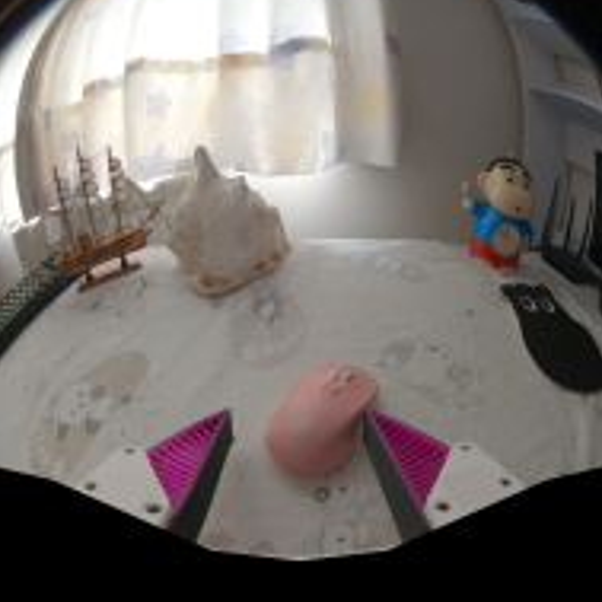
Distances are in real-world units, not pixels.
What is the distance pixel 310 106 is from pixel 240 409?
0.583m

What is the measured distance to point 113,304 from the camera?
0.365 m

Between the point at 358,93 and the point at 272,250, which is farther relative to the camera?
the point at 358,93

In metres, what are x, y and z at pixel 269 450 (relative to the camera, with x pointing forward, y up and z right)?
(0.186, -0.111, -0.024)

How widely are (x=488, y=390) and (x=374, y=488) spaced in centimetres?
16.8

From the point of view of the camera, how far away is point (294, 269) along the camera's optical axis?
44.3 centimetres

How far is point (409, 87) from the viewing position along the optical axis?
1.785ft

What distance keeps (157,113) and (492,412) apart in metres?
0.871

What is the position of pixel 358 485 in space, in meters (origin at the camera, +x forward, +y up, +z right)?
(0.173, -0.139, 0.044)

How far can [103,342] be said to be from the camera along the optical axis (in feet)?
0.970

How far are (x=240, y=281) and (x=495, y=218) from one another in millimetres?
479

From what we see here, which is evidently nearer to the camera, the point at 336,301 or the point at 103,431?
the point at 103,431

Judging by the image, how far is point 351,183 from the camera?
0.711 meters

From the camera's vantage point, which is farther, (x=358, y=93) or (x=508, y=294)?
(x=358, y=93)

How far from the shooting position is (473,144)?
0.612 meters

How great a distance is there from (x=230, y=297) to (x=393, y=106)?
1.857ft

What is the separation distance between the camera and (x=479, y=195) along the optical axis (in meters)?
0.695

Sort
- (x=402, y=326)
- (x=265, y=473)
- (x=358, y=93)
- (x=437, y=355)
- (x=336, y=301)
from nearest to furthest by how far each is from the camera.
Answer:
(x=265, y=473) < (x=437, y=355) < (x=402, y=326) < (x=336, y=301) < (x=358, y=93)

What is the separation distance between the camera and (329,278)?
0.419 metres

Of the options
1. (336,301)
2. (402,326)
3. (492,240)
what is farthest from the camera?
(492,240)

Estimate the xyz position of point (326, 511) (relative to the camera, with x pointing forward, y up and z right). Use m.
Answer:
(0.157, -0.150, 0.019)

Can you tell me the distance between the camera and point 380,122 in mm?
547

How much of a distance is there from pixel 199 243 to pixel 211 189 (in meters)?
0.081
